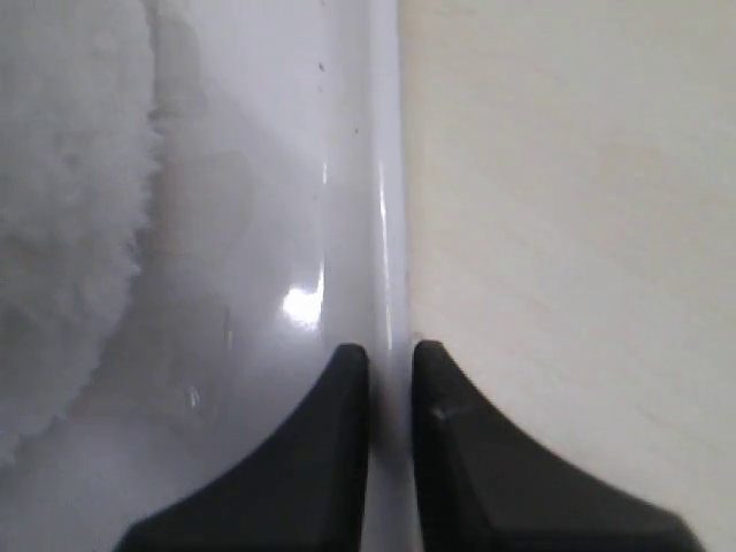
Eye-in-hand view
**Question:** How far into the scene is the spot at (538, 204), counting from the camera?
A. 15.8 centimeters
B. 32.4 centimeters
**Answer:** A. 15.8 centimeters

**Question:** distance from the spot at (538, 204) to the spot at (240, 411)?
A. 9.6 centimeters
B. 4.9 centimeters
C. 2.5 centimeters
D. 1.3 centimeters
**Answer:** A. 9.6 centimeters

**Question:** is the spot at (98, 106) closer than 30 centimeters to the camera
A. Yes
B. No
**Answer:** A. Yes

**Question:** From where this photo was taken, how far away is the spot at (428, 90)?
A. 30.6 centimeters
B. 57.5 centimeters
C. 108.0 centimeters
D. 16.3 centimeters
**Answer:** D. 16.3 centimeters

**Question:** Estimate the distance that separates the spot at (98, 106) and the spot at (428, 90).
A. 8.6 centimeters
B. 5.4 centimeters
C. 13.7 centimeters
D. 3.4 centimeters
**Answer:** A. 8.6 centimeters

